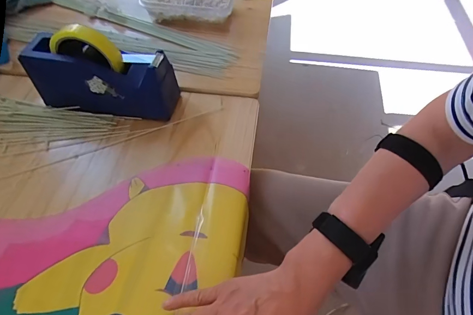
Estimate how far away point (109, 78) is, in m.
0.463
